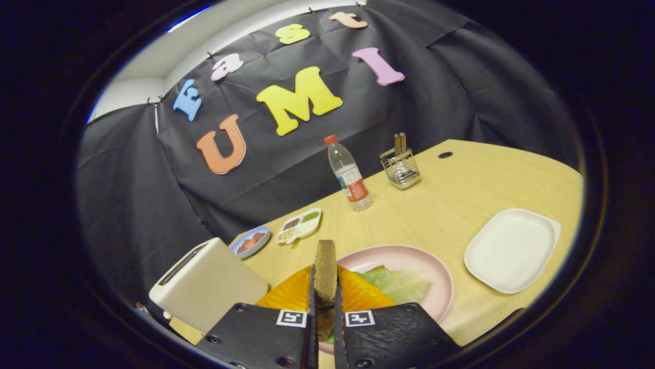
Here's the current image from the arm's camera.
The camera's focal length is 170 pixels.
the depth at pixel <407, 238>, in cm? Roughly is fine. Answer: Roughly 27 centimetres
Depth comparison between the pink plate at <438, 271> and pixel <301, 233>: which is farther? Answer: Pixel <301, 233>
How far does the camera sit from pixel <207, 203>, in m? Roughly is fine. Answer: Roughly 0.81 metres
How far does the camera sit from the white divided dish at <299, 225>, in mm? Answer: Roughly 515 millimetres
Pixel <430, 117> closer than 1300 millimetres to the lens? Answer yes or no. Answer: Yes
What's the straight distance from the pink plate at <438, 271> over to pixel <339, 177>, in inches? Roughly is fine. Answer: Roughly 13 inches
